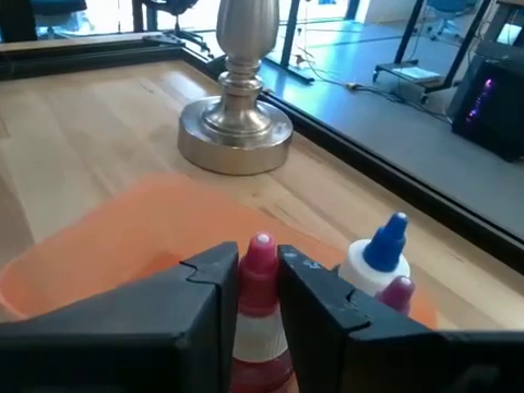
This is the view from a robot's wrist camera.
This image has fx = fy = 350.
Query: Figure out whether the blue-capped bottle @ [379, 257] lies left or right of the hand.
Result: Right
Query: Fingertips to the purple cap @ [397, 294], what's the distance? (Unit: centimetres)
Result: 6.8 cm
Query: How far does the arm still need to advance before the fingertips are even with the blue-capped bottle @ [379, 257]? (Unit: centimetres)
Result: 3.2 cm
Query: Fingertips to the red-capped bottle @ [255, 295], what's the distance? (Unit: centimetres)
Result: 1.5 cm
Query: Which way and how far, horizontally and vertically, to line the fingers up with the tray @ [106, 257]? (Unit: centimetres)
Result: 10.0 cm left and 7.7 cm down
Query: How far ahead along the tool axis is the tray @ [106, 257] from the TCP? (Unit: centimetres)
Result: 13.2 cm
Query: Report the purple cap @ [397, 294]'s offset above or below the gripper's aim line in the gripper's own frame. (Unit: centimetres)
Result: 3.0 cm down
